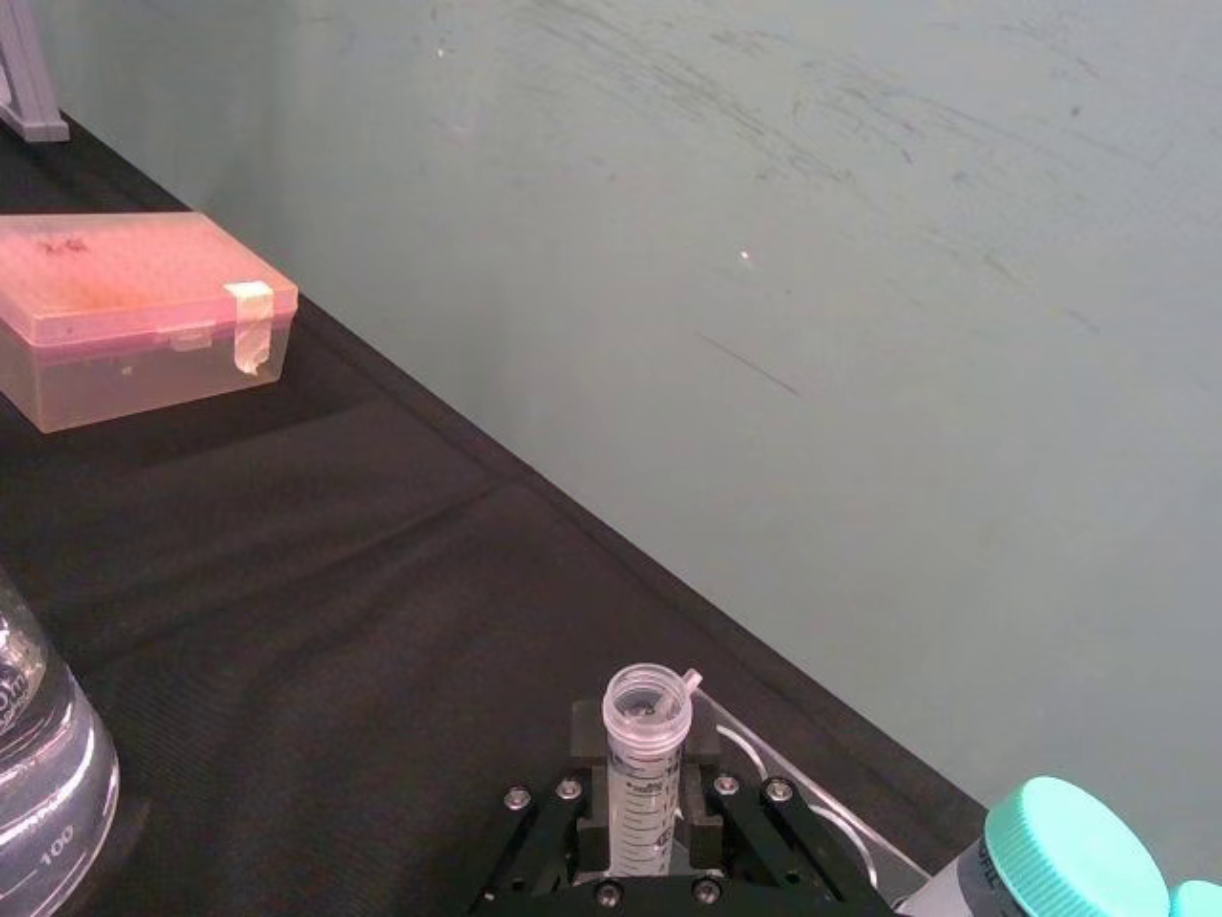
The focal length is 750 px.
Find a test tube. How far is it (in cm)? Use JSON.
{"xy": [646, 702], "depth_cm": 14.9}
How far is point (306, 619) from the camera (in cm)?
28.7
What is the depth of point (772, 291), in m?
0.652
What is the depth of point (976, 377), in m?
0.587
